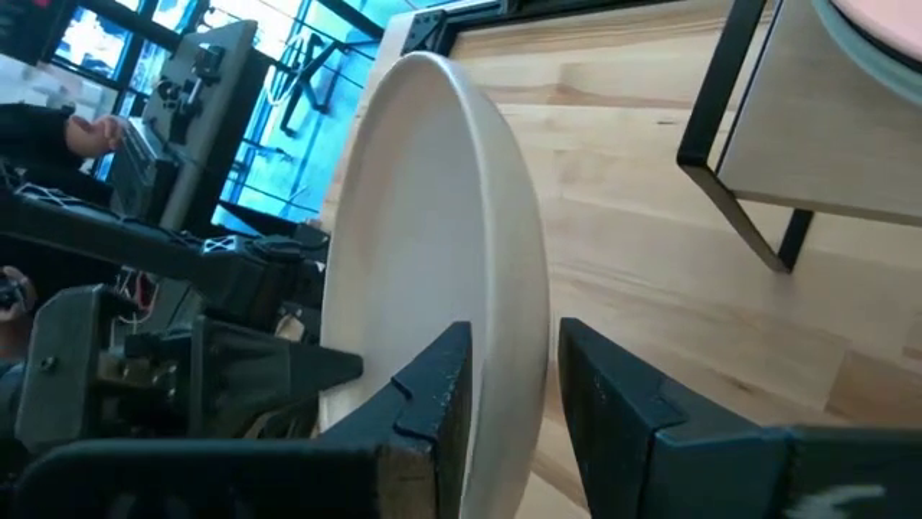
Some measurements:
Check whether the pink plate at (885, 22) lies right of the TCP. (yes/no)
Yes.
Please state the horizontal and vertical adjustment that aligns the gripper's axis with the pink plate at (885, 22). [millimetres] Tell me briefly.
The gripper should go 100 mm right and 72 mm up.
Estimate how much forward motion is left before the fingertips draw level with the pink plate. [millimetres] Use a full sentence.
Only counting the approach direction, the pink plate is forward of the fingertip plane by 43 mm.
